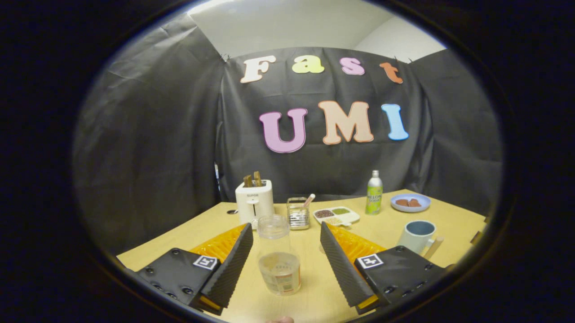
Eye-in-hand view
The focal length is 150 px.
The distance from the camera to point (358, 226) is 414mm.
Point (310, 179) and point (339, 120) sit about 459mm from each other.
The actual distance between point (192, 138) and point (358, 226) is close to 842mm.
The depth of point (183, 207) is 503mm.
